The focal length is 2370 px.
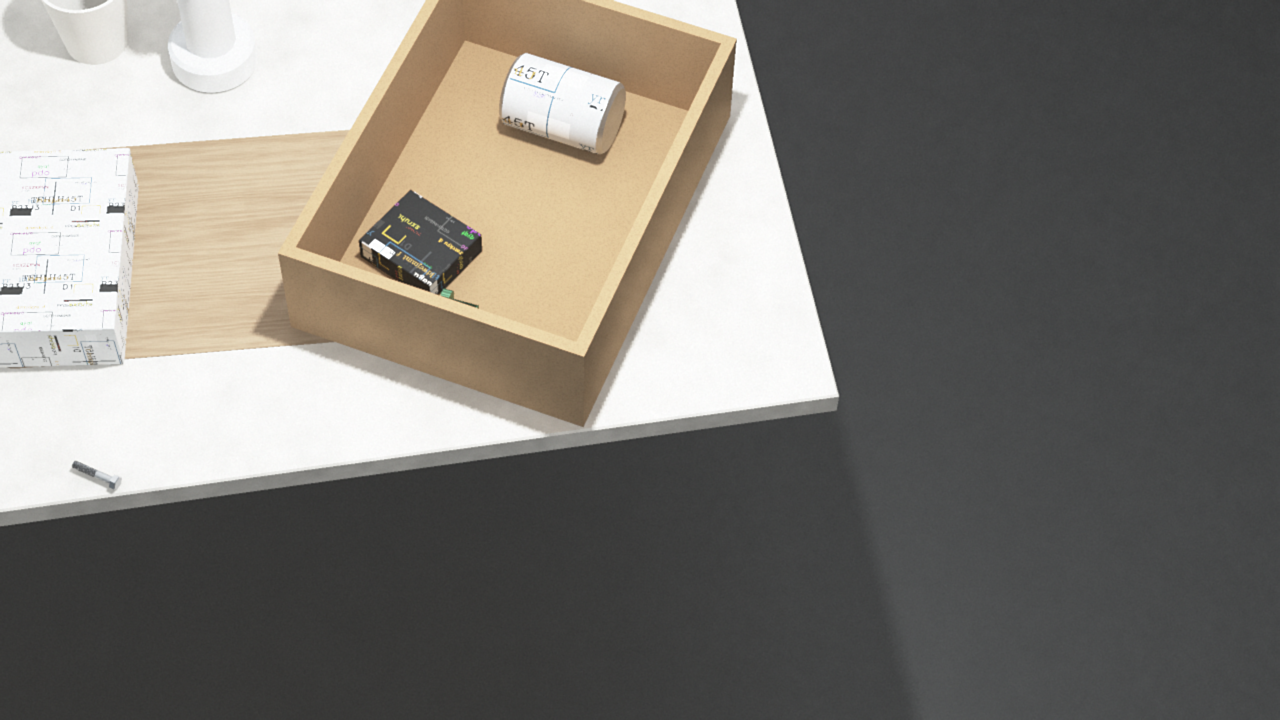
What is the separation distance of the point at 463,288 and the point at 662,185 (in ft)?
0.738

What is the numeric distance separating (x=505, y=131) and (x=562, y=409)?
1.133 feet

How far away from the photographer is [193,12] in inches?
91.88

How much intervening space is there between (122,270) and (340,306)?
218 millimetres

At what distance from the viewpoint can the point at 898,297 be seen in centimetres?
302.6

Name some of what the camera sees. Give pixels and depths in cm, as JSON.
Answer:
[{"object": "box", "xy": [420, 244], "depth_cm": 227.3}, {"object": "can", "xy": [562, 103], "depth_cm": 232.4}]

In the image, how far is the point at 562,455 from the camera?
2.886m

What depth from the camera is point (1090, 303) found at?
119.22 inches

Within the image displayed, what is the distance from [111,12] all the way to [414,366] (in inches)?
19.37

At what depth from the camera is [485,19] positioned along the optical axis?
7.914 ft

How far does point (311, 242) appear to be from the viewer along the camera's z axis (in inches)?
86.53

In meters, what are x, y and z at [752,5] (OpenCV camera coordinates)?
(0.156, -0.492, 3.291)

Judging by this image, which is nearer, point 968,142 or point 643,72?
point 643,72

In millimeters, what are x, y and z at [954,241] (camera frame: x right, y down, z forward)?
(408, -154, 3077)

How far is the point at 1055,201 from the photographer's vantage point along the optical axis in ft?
10.224

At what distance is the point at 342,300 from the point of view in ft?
7.156

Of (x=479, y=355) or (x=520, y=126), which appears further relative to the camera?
(x=520, y=126)

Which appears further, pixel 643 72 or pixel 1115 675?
pixel 1115 675
